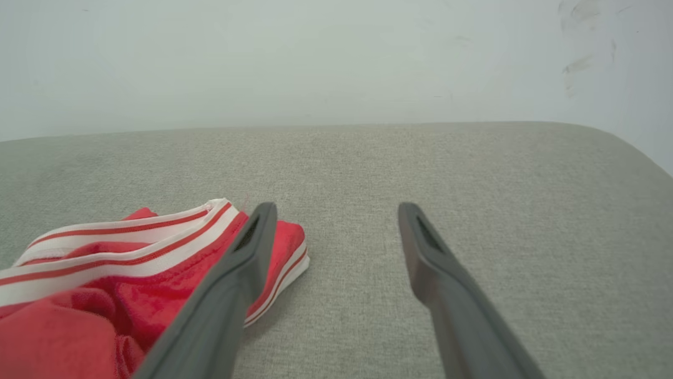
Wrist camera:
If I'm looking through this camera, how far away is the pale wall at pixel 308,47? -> 53.2 centimeters
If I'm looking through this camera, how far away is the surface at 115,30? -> 53.4 centimeters
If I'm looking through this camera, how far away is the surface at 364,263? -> 22.9 centimeters
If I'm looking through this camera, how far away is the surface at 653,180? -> 30.9 centimeters
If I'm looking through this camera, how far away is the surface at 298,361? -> 18.0 centimeters
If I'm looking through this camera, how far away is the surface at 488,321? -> 6.4 centimeters
